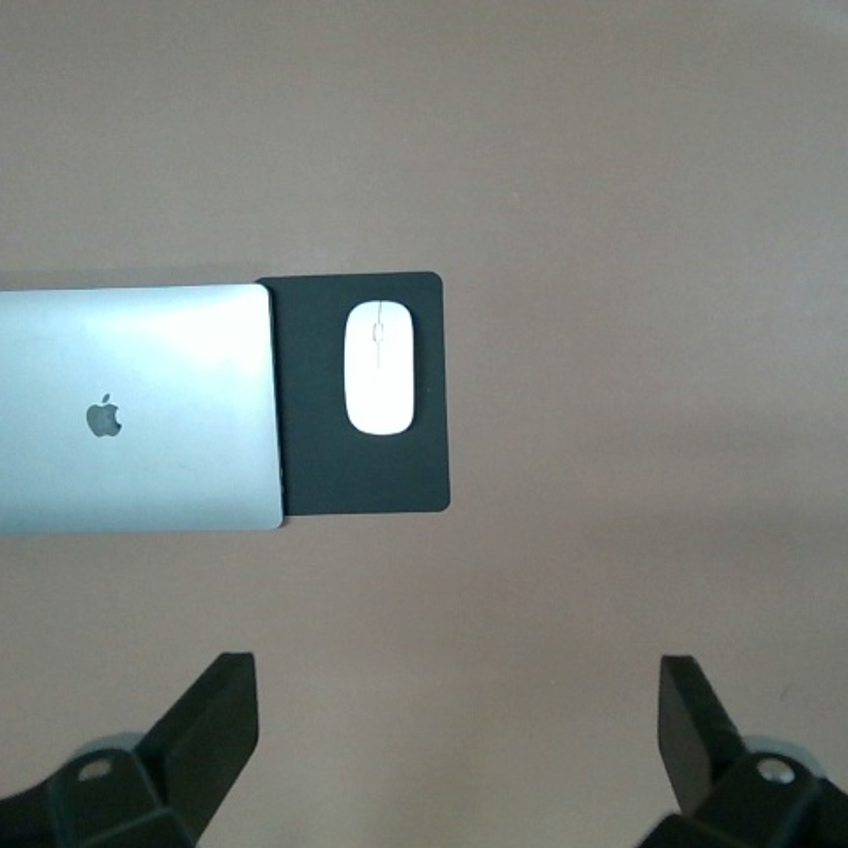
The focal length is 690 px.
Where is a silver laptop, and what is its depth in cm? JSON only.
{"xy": [96, 410], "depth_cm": 58.6}
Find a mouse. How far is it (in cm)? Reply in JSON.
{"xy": [378, 325], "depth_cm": 57.5}
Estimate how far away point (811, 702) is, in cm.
62.4
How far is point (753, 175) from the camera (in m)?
0.573
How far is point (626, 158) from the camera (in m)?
0.571
